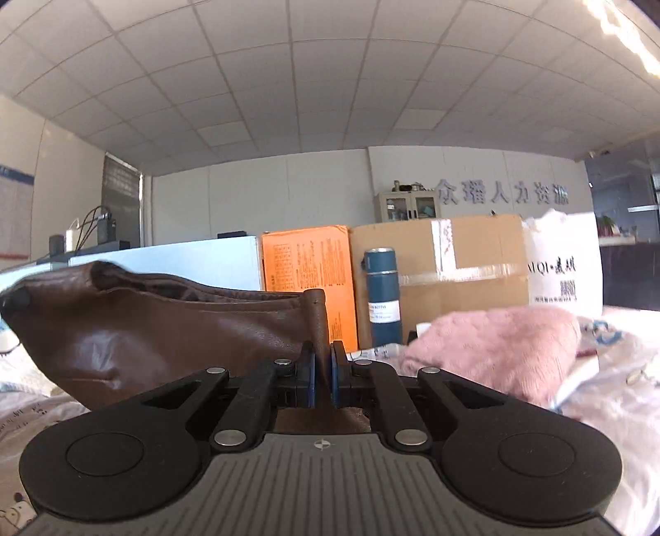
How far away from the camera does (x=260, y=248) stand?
0.65 m

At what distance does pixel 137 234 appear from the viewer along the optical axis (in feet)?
12.19

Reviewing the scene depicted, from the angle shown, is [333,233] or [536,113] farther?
[536,113]

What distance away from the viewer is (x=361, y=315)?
2.168ft

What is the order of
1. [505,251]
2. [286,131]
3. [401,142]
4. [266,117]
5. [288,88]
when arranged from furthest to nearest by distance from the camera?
[401,142]
[286,131]
[266,117]
[288,88]
[505,251]

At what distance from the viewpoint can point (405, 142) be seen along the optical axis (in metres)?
3.90

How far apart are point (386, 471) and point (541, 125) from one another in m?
4.57

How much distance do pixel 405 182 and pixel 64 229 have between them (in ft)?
13.55

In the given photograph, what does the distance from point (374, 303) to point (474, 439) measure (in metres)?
0.55

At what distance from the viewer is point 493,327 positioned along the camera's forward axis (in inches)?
12.77

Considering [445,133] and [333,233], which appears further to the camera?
[445,133]

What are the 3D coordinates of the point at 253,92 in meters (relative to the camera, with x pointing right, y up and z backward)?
(-0.609, 1.669, -2.423)

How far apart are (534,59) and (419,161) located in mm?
2360

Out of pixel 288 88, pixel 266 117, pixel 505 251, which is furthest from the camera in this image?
pixel 266 117

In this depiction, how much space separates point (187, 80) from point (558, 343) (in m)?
2.79

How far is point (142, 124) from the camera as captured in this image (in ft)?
8.26

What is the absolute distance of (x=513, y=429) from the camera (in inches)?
2.06

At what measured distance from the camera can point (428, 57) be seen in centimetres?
197.3

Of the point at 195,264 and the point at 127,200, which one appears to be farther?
the point at 127,200

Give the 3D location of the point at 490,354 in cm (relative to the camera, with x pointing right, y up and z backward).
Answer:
(18.4, -8.6, -28.9)

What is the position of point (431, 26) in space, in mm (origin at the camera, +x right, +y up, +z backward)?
(803, 1784, -1568)

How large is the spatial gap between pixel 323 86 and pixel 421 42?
1008mm

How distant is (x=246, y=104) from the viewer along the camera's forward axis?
2643 mm
